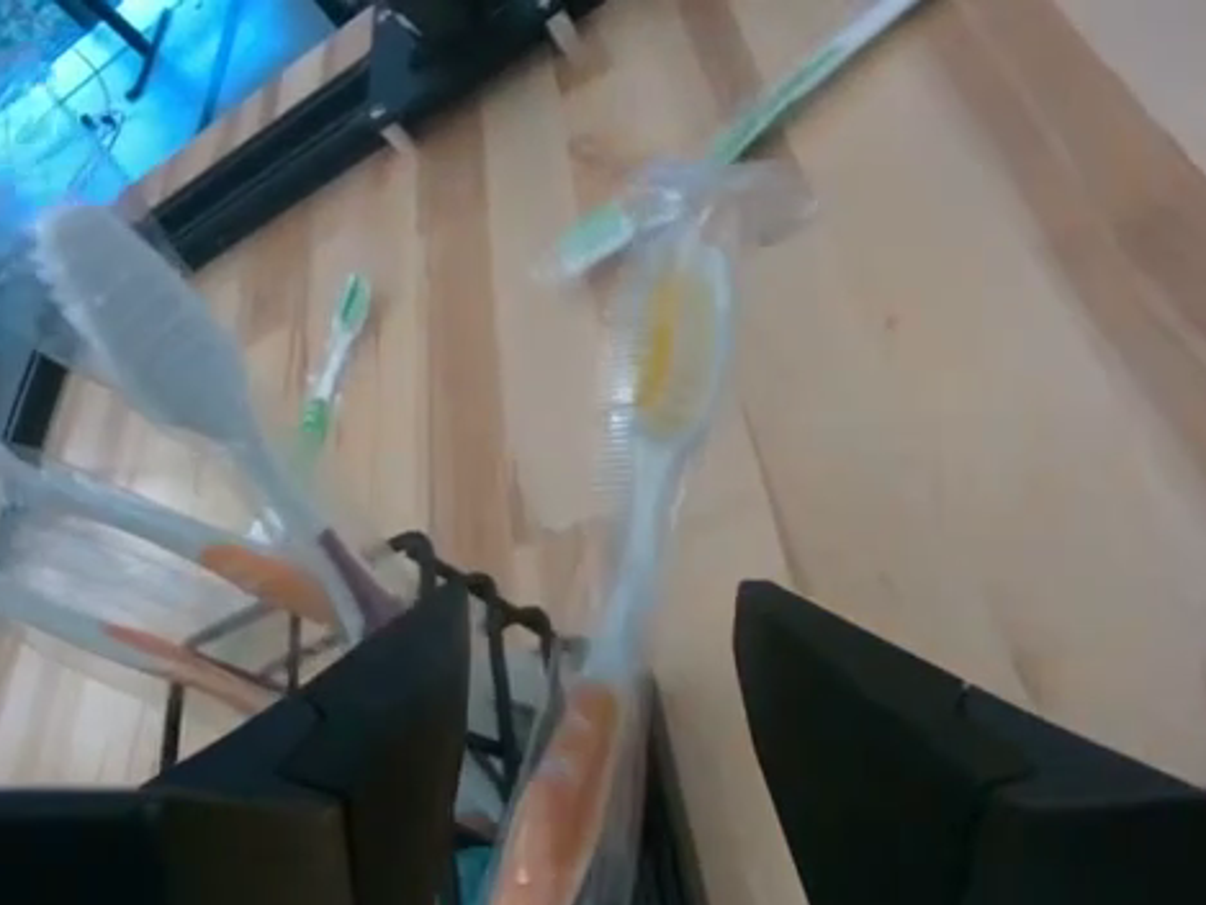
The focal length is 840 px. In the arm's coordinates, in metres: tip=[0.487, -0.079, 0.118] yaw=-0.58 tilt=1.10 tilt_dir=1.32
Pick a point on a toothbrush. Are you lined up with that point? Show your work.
Toothbrush: pixel (608, 227)
Spot straight below the gripper: (865, 824)
Gap right in the picture ≈ -0.042 m
Gap up in the picture ≈ 0.231 m
Picture right, in the arm's axes = (cos(yaw), sin(yaw)) = (cos(-0.58), sin(-0.58)) = (0.836, -0.548)
Picture up, in the arm's axes = (-sin(yaw), cos(yaw)) = (0.548, 0.836)
Move = gap right · picture right + gap up · picture up = -0.042 · (0.836, -0.548) + 0.231 · (0.548, 0.836) = (0.091, 0.216) m
Target = tip + move = (0.487, -0.079) + (0.091, 0.216) = (0.578, 0.137) m
Length of the move = √(0.091² + 0.216²) = 0.234 m
Lined up (within 0.02 m)? 0.234 ≥ 0.02, so no
